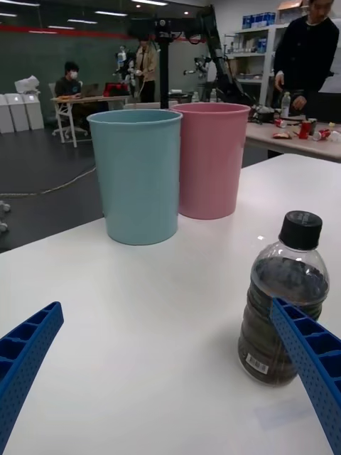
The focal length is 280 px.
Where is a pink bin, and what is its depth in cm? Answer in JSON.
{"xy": [210, 160], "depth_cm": 54.6}
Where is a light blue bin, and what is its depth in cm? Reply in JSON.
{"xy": [137, 178], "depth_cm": 46.3}
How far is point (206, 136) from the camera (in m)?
0.522
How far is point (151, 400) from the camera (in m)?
0.281
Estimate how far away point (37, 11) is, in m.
5.399
